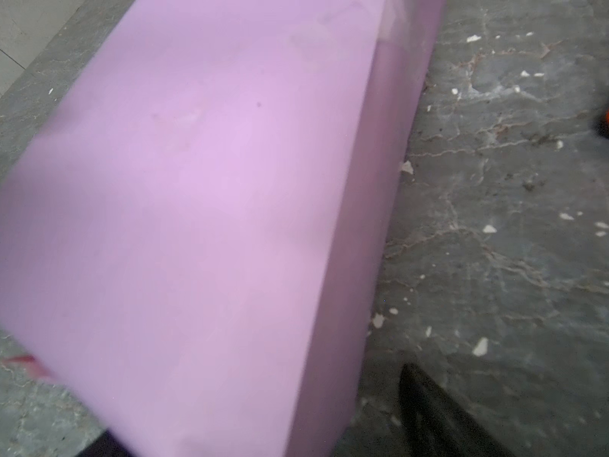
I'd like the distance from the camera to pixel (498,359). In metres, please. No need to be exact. 0.09 m.
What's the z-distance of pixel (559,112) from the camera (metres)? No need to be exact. 0.12 m.
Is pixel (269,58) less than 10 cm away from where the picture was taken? Yes.
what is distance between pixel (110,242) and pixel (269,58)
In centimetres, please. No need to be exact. 6 cm.
